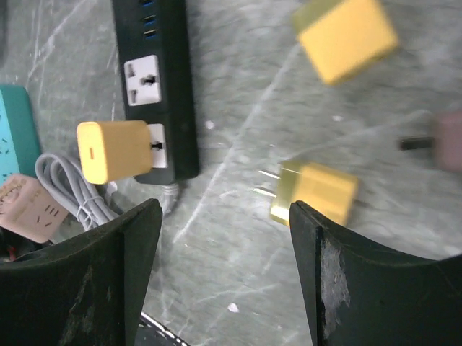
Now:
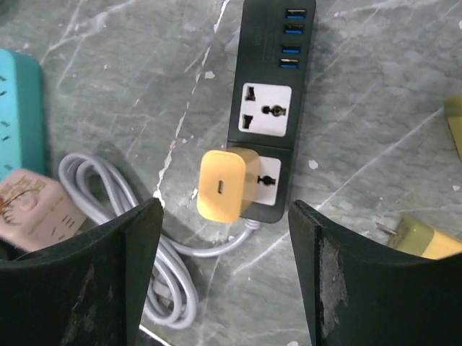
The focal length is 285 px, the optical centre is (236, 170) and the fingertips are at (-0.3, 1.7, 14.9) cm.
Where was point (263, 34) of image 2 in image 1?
[127, 15]
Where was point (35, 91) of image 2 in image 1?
[25, 112]
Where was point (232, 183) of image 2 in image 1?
[98, 148]
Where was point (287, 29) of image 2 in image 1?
[143, 4]
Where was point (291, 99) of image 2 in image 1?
[159, 65]
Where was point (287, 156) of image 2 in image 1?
[167, 119]
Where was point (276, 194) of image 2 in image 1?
[165, 156]
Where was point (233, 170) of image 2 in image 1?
[96, 137]
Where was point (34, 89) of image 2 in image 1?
[24, 111]
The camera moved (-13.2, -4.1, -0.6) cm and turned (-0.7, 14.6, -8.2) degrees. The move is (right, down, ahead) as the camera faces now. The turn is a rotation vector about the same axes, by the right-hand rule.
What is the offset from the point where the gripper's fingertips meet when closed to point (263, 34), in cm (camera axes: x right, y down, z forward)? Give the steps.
Match in image 1: (127, 15)
Lens distortion: small
With the camera's turn undone = (127, 15) rotated by (0.7, -14.6, 8.2) degrees = (60, -33)
Parallax in x = 60 − 263 = -203 px
Pixels from centre = 60 − 236 = -176 px
Depth = (focal length × move right − pixels from centre × move ahead) / parallax = (285 × (-13.2) − (-176) × (-0.6)) / (-203) = (-3762 − 105.6) / (-203) = -3867.6 / (-203) = 19.1 cm
Right of the camera = (x − centre x) × depth / focal length = (263 − 236) × 19.1 / 285 = 1.8 cm
Down from the camera = (y − centre y) × depth / focal length = (34 − 170) × 19.1 / 285 = -9.1 cm
Offset = (right, down, depth) − fingertips = (1.8, -9.1, 19.1) − (-0.3, 1.7, 14.9) = (2.1, -10.8, 4.2) cm
Between the fingers? no
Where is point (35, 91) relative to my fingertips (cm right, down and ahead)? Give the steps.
Match in image 1: (25, 112)
Lens distortion: small
With the camera's turn undone = (25, 112) rotated by (0.7, -14.6, 8.2) degrees = (-103, 48)
Parallax in x = -103 − 35 = -138 px
Pixels from centre = -103 − 236 = -339 px
Depth = (focal length × move right − pixels from centre × move ahead) / parallax = (285 × (-13.2) − (-339) × (-0.6)) / (-138) = (-3762 − 203.4) / (-138) = -3965.4 / (-138) = 28.7 cm
Right of the camera ≈ -20.6 cm
Down from the camera ≈ -8.2 cm
Offset = (right, down, depth) − fingertips = (-20.6, -8.2, 28.7) − (-0.3, 1.7, 14.9) = (-20.3, -9.9, 13.8) cm
Between the fingers? no
